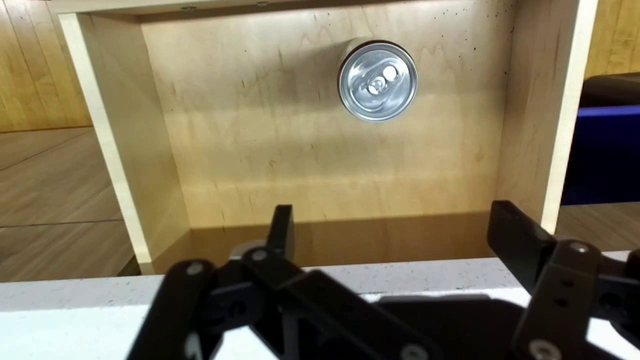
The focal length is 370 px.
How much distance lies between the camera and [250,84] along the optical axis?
0.360 metres

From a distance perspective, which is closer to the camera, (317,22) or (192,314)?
(192,314)

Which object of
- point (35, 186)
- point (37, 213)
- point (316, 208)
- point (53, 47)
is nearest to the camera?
point (316, 208)

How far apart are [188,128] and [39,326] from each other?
20.8cm

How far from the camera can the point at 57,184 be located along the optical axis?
58.9 centimetres

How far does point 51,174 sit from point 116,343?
49.6 cm

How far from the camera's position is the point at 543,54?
0.941ft

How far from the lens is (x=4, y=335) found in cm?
28.1

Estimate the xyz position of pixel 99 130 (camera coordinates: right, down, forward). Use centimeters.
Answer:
(-18.3, -4.0, 30.1)

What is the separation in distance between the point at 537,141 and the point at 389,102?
0.139m

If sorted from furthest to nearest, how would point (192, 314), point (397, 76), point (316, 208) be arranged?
point (316, 208) > point (397, 76) > point (192, 314)

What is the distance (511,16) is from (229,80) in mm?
269

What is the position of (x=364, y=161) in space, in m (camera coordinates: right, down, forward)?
(0.044, -0.020, 0.385)

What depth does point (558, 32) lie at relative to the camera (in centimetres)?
26.5

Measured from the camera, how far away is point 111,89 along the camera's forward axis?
30.1 cm

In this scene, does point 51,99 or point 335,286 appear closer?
point 335,286

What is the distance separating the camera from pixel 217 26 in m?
0.342

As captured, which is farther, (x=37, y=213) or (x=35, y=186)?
(x=35, y=186)

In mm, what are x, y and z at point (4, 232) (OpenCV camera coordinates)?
(-392, 65, 453)

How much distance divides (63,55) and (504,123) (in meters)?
1.162

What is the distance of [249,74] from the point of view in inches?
14.04

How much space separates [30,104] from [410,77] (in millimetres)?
1248

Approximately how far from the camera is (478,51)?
1.125ft
